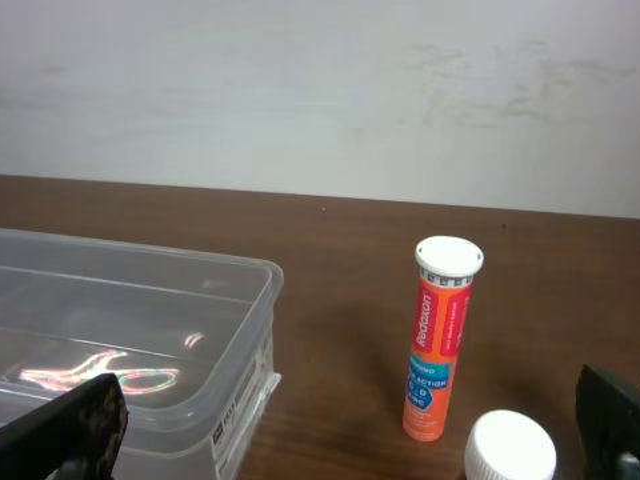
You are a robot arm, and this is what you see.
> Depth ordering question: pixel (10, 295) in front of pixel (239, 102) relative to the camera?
Yes
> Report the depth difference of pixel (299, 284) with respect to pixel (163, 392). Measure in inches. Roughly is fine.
How much farther pixel (299, 284) is than pixel (163, 392) from the camera: 5 inches.
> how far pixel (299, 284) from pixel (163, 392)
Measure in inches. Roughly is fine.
Taking depth into account, pixel (299, 284) and pixel (163, 392) are 7 inches apart.
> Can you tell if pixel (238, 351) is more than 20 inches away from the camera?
No
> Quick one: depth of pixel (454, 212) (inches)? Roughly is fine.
Seen from the camera, pixel (454, 212) lies at a depth of 23 inches.
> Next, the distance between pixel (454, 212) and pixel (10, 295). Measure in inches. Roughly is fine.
The vector from pixel (454, 212) to pixel (10, 295) has a length of 19 inches.
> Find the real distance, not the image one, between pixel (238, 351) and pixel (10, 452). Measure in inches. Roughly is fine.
The segment joining pixel (238, 351) and pixel (10, 452) has a length of 7 inches.
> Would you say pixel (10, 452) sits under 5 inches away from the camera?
Yes
